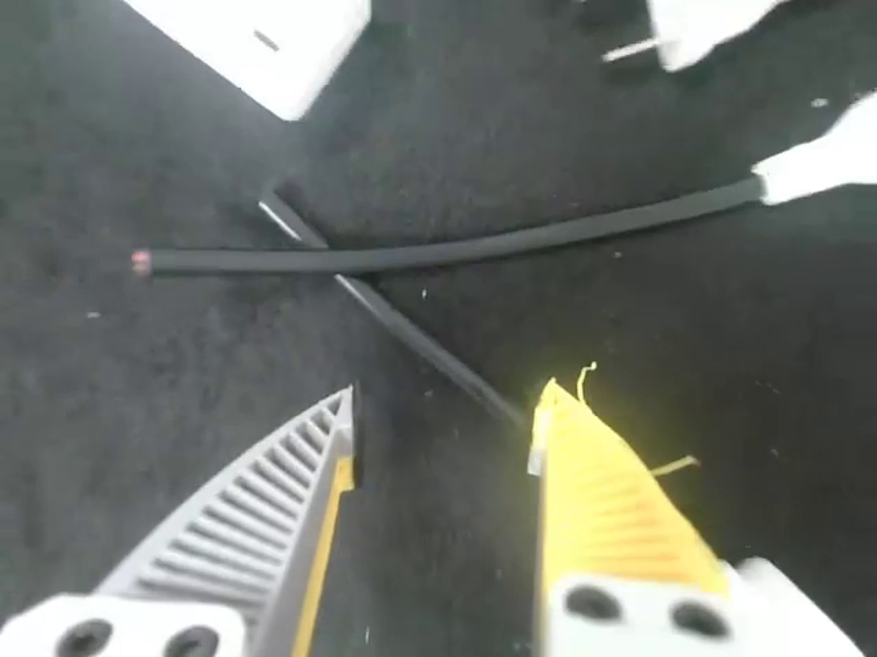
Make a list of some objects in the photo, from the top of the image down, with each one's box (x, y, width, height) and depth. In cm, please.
1. white plastic box: [125, 0, 246, 120]; 10.5 cm
2. white plug: [752, 93, 125, 111]; 12.5 cm
3. black cable: [133, 177, 630, 98]; 12.6 cm
4. black metal rod: [259, 190, 269, 240]; 12.6 cm

